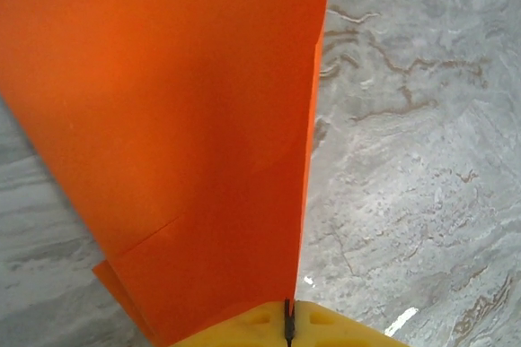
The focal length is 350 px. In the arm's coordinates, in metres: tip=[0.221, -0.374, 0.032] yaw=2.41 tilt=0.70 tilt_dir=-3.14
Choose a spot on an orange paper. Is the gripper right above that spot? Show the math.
Orange paper: at (160, 91)
Going straight down, the gripper lands at: (259, 305)
Gap right in the image ~ -0.030 m
Gap up in the image ~ 0.060 m
Image right, in the arm's axes = (cos(yaw), sin(yaw)) = (cos(2.41), sin(2.41)) = (-0.744, 0.668)
Image up, in the arm's axes = (-sin(yaw), cos(yaw)) = (-0.668, -0.744)
Move = gap right * image right + gap up * image up = -0.030 * (-0.744, 0.668) + 0.060 * (-0.668, -0.744) = (-0.018, -0.065) m
Goal = tip + move = (0.221, -0.374) + (-0.018, -0.065) = (0.203, -0.439) m
Distance to move = sqrt((-0.018)**2 + (-0.065)**2) = 0.067 m
Lined up (within 0.02 m)? 0.067 >= 0.02, so no
